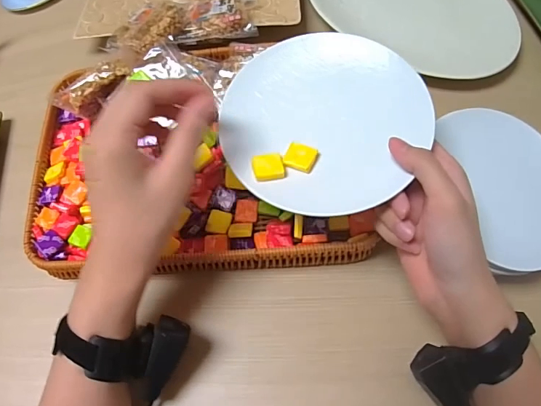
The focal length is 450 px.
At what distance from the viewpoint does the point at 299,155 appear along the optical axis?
0.350m

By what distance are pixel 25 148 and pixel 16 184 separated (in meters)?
0.052

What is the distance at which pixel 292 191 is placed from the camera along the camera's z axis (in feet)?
1.115

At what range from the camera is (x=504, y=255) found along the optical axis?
1.177 feet

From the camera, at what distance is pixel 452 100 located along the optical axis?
49.8 centimetres

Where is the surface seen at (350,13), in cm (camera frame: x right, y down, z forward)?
(11.1, -25.1, 54.9)

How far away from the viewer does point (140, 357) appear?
323 mm

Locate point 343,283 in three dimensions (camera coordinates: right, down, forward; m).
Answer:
(0.068, 0.072, 0.406)

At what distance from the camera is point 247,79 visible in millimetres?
383

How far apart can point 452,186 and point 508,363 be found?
14.6 cm

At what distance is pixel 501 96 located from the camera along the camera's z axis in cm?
50.8

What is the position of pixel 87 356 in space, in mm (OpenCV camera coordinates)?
(-133, 110, 294)

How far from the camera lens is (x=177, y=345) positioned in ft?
1.116

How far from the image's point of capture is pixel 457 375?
1.017 ft
